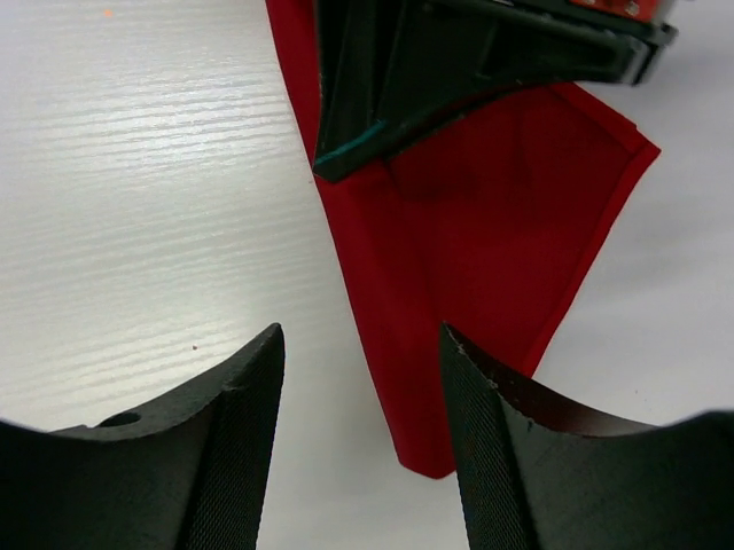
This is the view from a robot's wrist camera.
How far is point column 187, row 22 from me, looking through this camera (cm)? Roughly is fine. Tell me briefly.
Roughly 21cm.
Is point column 276, row 372 further back in the scene than point column 393, row 496?
no
What's the range from the camera to point column 288, row 177 (cm)? Roughly is fine. Answer in a sentence.
That's 22cm.
Where along the depth axis is point column 365, row 515, counting from the camera (cm)? Roughly is fine. Tell me briefly.
Looks like 23cm.
Depth of point column 512, row 264 from the viewer (cm)? Roughly is fine. Tell me briefly.
Roughly 23cm from the viewpoint.
Please estimate how far point column 512, row 264 lies from point column 288, row 177. [cm] Roughly is fine. Answer in a sentence.
The distance is about 12cm.
Report the depth value at point column 376, row 190. [cm] Roughly is fine. Answer in a sentence.
The camera is 21cm from point column 376, row 190.
What's the length of the vector from point column 276, row 372 to point column 365, row 515 (cm)? Roughly is fine. Answer in a sentence.
They're about 14cm apart.
